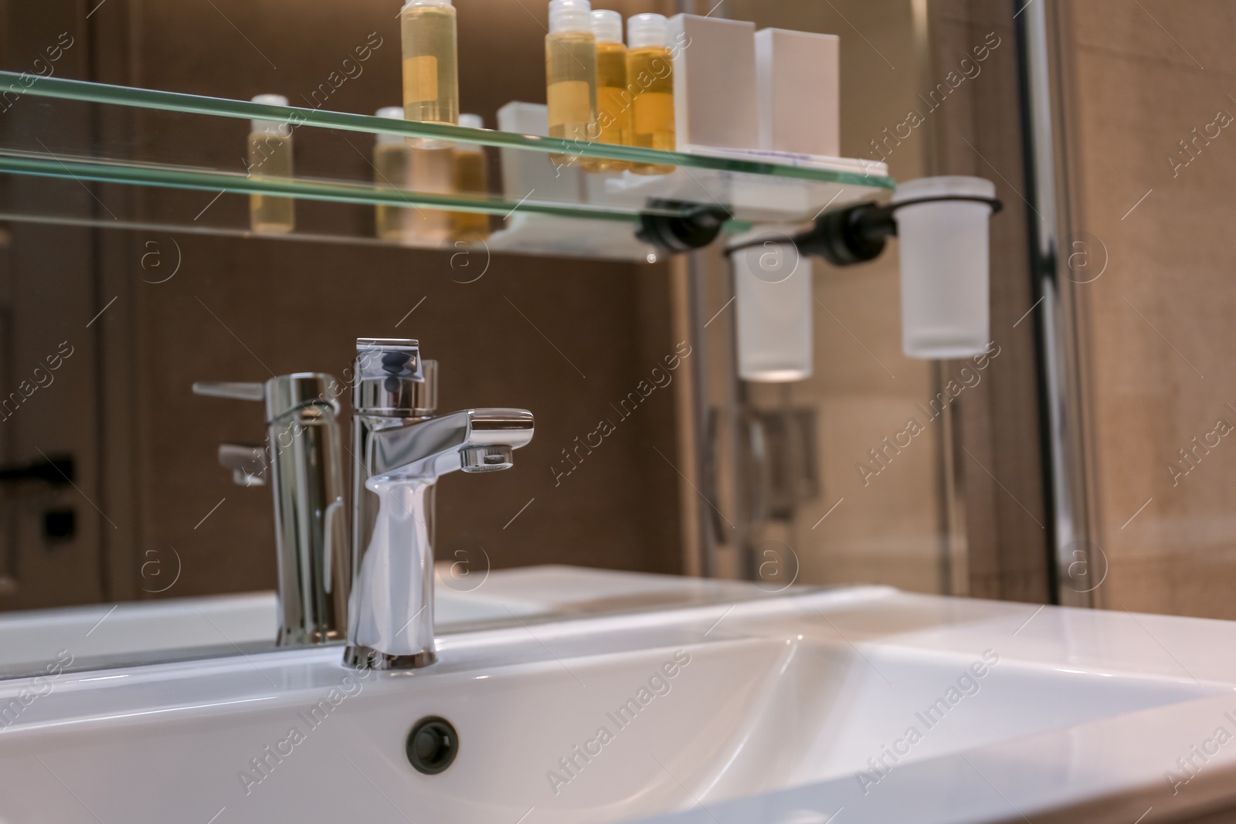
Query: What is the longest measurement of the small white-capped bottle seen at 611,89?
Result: 8.8cm.
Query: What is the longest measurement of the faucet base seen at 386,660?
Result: 4.4cm.
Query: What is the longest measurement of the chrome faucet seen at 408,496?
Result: 15.4cm.
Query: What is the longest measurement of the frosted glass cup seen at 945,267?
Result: 10.7cm.
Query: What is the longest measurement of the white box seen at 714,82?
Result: 7.3cm.
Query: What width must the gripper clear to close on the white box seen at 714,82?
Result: 4.5cm.
